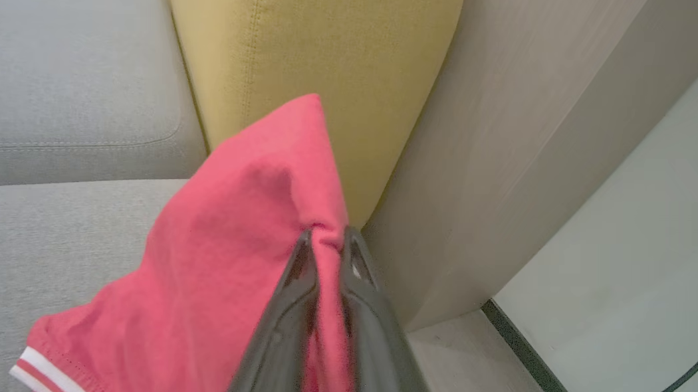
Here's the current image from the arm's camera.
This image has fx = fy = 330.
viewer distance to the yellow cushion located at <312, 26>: 37 cm.
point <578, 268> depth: 65 cm.
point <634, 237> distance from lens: 58 cm.
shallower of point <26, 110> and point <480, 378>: Point <26, 110>.
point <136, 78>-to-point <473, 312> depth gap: 36 cm.
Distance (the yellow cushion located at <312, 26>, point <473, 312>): 78 cm.
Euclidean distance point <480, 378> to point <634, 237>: 41 cm.
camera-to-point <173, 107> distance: 49 cm.
